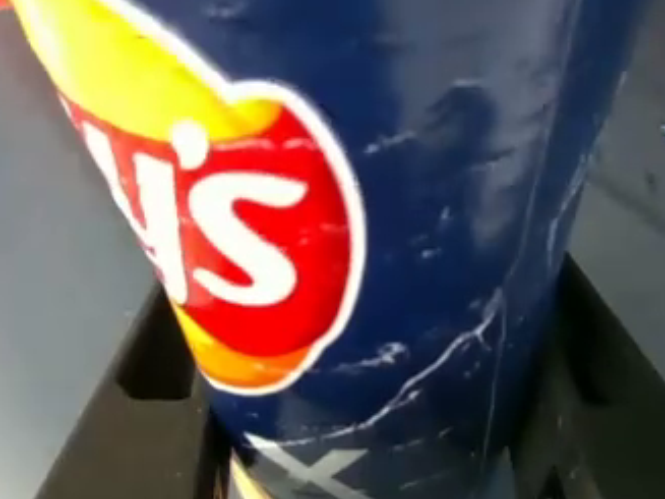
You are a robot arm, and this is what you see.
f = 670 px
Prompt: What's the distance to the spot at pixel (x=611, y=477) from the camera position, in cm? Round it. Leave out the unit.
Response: 8

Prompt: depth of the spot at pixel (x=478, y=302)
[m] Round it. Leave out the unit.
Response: 0.07

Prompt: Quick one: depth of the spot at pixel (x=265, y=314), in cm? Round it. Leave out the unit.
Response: 6

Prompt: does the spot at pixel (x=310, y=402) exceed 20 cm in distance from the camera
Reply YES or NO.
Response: NO

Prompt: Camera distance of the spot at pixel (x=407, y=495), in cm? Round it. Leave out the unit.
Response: 9

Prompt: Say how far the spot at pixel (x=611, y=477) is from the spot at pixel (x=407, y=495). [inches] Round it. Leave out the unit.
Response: 1

